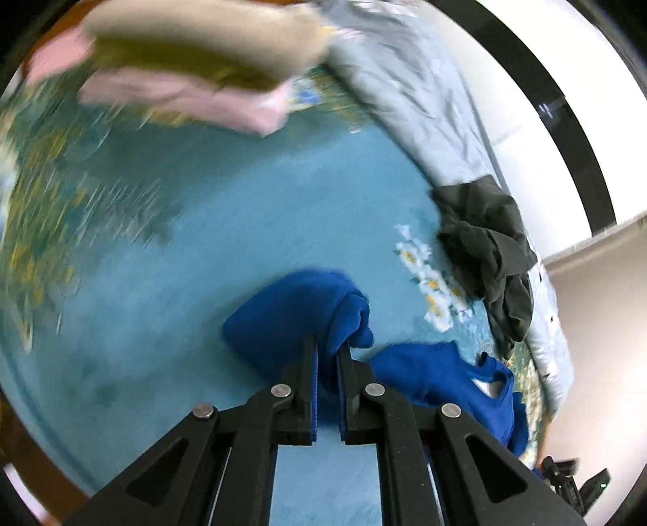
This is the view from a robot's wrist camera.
The vector from pixel (286, 226) to the bedspread at (202, 227) has a length of 92 millimetres.
The distance from pixel (293, 92) to pixel (417, 422) is 502 millimetres.
From the viewpoint of this photo, pixel (286, 226) is 269 millimetres away.
Seen from the camera, pixel (293, 92) lies at a depth of 367 millimetres.
